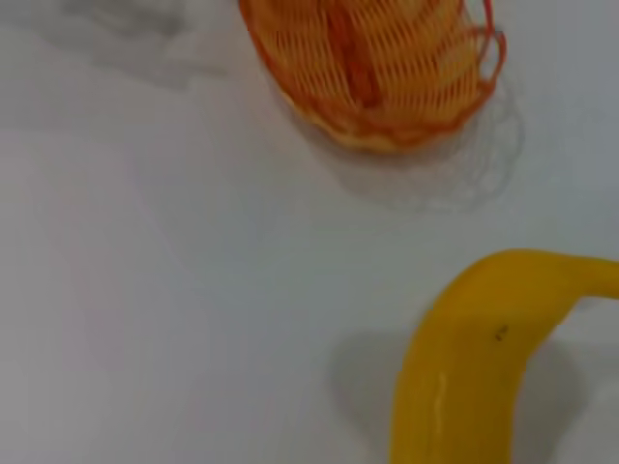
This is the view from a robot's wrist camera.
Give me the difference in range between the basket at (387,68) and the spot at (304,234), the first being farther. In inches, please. 1.8in
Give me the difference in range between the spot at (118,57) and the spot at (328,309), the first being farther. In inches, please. 2.6in
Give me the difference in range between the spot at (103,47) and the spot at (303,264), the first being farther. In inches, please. 2.3in
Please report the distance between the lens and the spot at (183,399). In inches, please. 9.2in
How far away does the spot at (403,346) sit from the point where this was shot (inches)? 9.8in
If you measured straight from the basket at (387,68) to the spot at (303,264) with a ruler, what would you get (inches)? 4.9in
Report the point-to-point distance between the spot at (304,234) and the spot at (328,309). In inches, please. 1.5in
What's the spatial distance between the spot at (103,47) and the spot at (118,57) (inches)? 0.4in
